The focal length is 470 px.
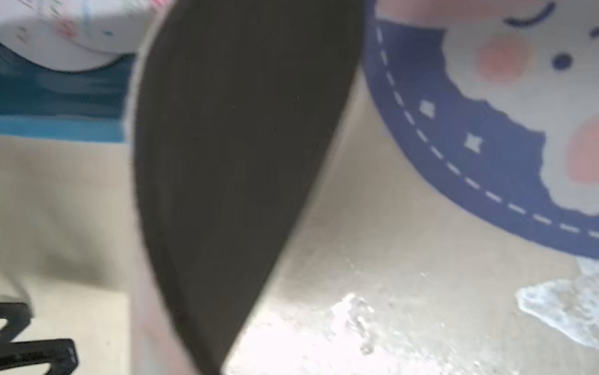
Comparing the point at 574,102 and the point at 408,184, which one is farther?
the point at 408,184

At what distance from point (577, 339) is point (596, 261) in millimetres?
28

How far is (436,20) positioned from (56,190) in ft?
0.727

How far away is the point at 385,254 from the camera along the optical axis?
0.213 metres

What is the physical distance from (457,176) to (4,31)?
247 mm

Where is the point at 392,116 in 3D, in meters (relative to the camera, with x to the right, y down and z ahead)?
(0.034, -0.026, 0.201)

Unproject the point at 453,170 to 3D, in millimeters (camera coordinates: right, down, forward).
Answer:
(55, -6, 198)

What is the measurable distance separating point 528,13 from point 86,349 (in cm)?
28.0

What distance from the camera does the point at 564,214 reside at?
191 millimetres

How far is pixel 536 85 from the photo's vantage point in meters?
0.186

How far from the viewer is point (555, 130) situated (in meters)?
0.187

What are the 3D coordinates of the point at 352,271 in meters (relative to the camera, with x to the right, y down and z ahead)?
(0.021, 0.035, 0.219)

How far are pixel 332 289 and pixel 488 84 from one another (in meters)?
0.098

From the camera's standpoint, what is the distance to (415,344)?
0.216 m

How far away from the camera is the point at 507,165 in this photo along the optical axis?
7.59 inches

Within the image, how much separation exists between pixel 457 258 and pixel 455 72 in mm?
66

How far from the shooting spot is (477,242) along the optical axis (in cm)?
20.2

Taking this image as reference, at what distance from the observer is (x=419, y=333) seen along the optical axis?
214 mm

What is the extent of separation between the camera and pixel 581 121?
0.605 ft
